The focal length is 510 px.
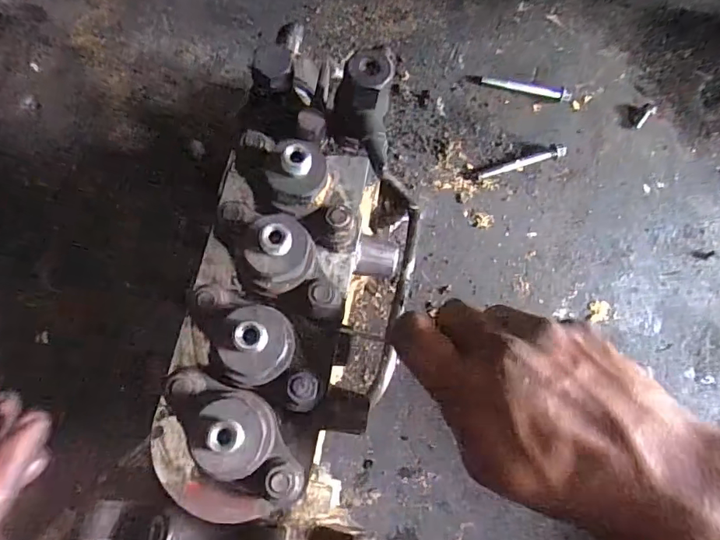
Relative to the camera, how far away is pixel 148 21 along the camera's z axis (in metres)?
0.514

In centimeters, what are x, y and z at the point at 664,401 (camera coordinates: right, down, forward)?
(11.9, 5.2, 19.8)

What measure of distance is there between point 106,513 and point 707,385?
0.525 meters

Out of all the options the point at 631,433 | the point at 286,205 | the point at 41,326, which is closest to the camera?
the point at 631,433

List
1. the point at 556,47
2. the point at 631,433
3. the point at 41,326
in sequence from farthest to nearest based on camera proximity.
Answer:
the point at 556,47 → the point at 41,326 → the point at 631,433

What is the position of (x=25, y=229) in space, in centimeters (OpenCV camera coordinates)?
(-32.1, -3.8, 48.5)

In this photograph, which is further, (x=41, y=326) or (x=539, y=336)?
(x=41, y=326)

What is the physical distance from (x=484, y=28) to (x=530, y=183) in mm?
168

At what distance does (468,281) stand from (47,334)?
0.403 m

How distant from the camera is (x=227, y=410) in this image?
8.33 inches

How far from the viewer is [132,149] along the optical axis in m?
0.494

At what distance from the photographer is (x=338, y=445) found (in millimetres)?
471

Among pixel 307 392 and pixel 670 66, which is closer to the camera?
pixel 307 392

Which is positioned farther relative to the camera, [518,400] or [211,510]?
[211,510]

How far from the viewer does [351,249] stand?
0.271m

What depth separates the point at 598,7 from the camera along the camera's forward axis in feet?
1.740

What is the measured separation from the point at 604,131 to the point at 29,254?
57.9cm

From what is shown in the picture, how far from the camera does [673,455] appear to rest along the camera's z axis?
0.610 ft

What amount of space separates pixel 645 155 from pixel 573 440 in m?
0.426

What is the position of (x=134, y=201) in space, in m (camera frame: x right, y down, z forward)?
(-0.220, -0.066, 0.492)

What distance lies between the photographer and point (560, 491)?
7.69 inches

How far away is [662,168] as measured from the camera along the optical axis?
0.514 m

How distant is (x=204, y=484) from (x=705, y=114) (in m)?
0.570
